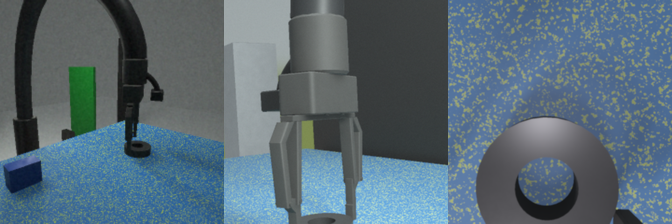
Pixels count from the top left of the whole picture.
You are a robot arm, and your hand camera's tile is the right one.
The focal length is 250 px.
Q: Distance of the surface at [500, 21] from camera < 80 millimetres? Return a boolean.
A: False
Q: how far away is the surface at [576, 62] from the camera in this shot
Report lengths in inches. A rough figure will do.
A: I'd say 6 inches.
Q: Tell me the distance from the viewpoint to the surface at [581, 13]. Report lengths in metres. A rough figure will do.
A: Its depth is about 0.14 metres.
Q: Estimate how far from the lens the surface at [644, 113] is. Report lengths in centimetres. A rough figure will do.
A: Approximately 15 centimetres.
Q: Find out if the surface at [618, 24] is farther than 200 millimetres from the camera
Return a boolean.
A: False
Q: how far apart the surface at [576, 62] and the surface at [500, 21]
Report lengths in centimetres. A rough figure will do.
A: 5 centimetres or so.
